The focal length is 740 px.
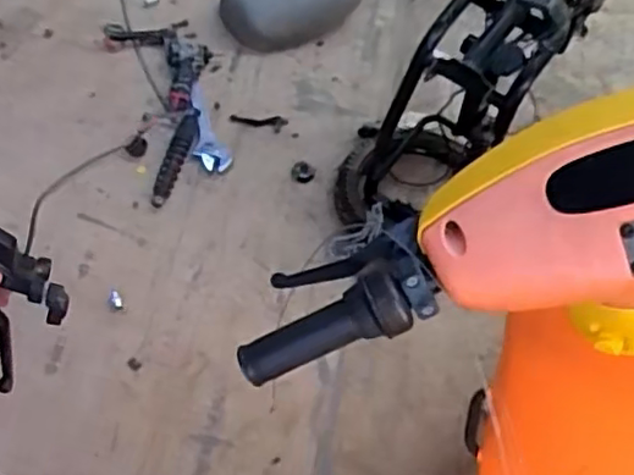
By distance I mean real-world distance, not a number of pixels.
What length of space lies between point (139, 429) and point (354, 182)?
2.279ft

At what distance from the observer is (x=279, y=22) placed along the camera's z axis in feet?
6.31

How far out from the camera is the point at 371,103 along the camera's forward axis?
181.8cm

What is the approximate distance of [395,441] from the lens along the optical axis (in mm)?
1396

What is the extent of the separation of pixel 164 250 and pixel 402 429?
0.62m

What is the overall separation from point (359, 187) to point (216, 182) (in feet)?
1.05

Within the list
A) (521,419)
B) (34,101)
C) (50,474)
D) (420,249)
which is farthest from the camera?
(34,101)

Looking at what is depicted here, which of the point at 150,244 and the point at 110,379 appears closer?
the point at 110,379

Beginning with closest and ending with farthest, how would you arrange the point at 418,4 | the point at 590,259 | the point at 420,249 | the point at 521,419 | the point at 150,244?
1. the point at 590,259
2. the point at 420,249
3. the point at 521,419
4. the point at 150,244
5. the point at 418,4

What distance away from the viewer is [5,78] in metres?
1.75

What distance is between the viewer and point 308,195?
1.64m

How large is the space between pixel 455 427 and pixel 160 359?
1.946 ft

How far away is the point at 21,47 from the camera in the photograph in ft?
5.86

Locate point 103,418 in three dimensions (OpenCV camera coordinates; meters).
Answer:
(-0.412, 0.349, 1.376)

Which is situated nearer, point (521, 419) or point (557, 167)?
point (557, 167)

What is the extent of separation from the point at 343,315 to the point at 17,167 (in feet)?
4.34

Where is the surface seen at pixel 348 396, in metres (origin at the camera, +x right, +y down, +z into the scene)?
(0.061, 0.309, 1.426)

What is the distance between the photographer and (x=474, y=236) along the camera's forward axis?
0.56 meters

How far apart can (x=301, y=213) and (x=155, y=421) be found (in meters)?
0.54

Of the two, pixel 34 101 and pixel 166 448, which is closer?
pixel 166 448

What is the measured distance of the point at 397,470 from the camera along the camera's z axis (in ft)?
4.49

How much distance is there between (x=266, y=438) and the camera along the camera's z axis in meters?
1.38

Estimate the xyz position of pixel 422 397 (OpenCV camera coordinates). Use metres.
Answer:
(0.208, 0.319, 1.474)
